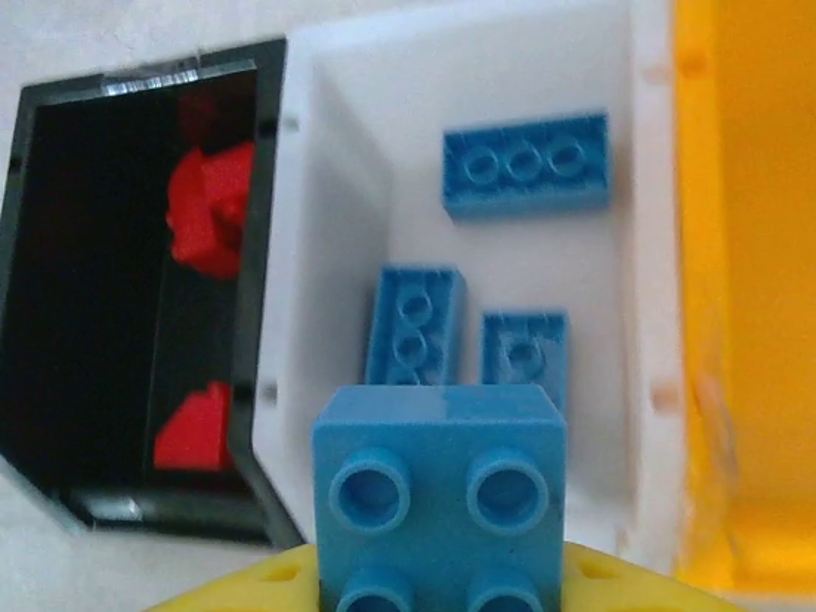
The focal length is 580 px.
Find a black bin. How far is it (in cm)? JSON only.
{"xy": [53, 296], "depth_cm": 23.3}
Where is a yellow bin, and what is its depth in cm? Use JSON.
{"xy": [793, 296], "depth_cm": 20.6}
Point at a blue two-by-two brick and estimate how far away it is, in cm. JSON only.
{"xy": [441, 547], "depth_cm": 7.3}
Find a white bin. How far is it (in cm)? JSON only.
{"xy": [333, 161], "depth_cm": 20.5}
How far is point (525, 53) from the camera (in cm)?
18.7
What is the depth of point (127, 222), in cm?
26.9
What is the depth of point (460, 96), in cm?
21.0
